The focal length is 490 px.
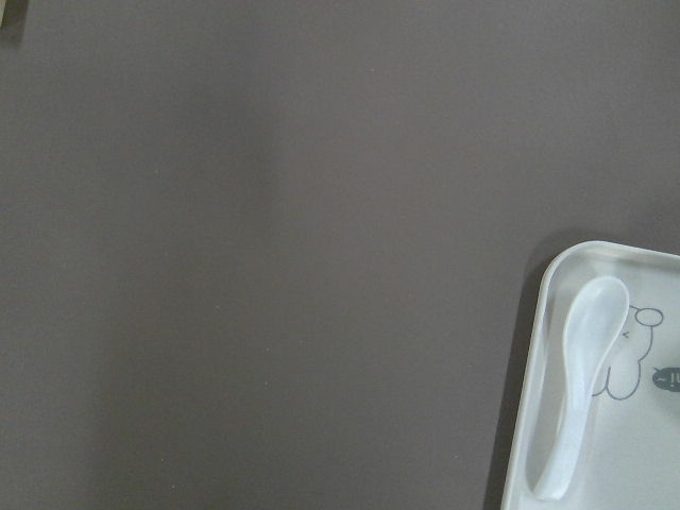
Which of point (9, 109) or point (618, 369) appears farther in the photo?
point (618, 369)

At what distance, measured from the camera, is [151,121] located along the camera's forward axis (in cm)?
30.4

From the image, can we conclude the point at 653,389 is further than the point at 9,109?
Yes

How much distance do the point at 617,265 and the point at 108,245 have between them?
0.32m

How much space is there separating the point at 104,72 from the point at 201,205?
0.329 feet

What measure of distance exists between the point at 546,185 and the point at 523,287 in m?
0.07

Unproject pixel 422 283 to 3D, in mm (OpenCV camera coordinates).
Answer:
(52, 16, 314)

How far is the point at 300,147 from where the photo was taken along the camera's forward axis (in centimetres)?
30.9

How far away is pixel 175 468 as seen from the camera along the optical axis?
306 mm

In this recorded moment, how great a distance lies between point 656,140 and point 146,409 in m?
0.37

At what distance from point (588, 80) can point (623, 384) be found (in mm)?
199

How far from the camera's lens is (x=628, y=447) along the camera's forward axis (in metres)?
0.32

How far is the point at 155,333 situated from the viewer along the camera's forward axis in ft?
1.00

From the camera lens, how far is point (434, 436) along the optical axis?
0.32 meters

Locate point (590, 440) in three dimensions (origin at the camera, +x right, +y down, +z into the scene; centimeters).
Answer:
(16.2, 11.9, 32.0)

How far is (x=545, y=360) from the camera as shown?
0.32m

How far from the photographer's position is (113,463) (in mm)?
304

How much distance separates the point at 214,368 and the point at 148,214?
104 mm

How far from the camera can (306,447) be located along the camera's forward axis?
1.020 ft

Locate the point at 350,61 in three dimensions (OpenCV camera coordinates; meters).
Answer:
(0.006, -0.124, 0.311)
